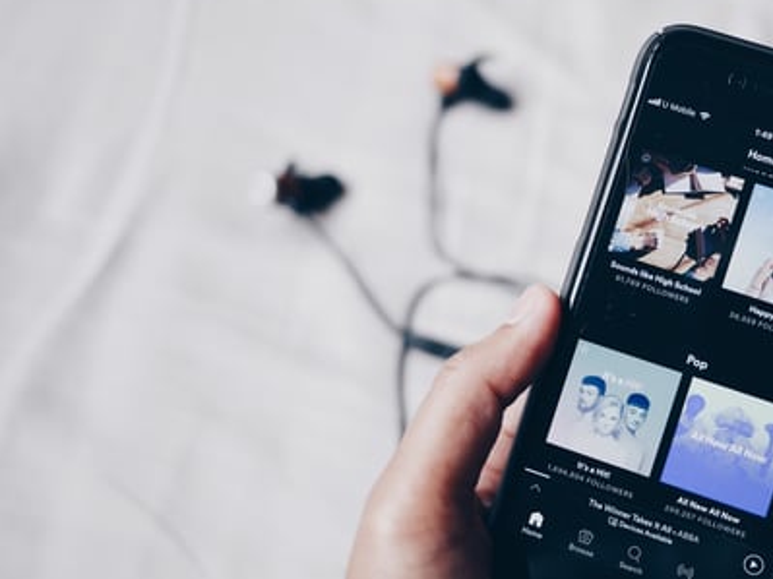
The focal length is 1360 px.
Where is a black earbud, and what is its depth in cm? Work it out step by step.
Pixel: (469, 88)
Edge pixels: (434, 76), (512, 99)
Span in the image = √((512 − 434)² + (99 − 76)²) = 81 px
Real span ≈ 2.8 cm
Distance from the camera = focal length × real span ÷ span in the image = 1360 × 2.8 ÷ 81 = 47.0 cm
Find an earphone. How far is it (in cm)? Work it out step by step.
Pixel: (330, 192)
Edge pixels: (400, 432), (438, 68)
Span in the image = √((438 − 400)² + (432 − 68)²) = 366 px
Real span ≈ 12.6 cm
Distance from the camera = focal length × real span ÷ span in the image = 1360 × 12.6 ÷ 366 = 46.8 cm
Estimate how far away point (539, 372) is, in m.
0.386
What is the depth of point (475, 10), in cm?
48.6
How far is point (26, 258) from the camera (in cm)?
46.8
